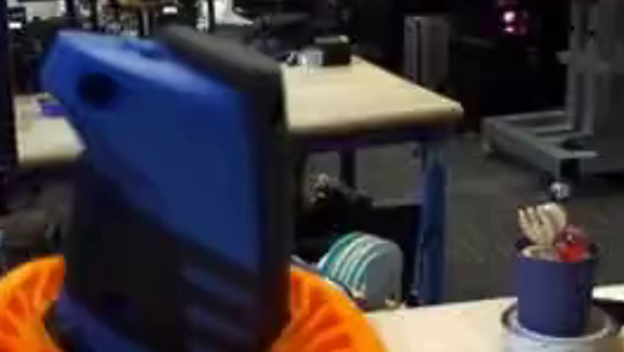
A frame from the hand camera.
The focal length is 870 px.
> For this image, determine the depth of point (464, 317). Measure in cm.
88 centimeters
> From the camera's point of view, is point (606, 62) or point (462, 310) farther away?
point (606, 62)
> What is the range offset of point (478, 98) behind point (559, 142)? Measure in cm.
85 centimeters
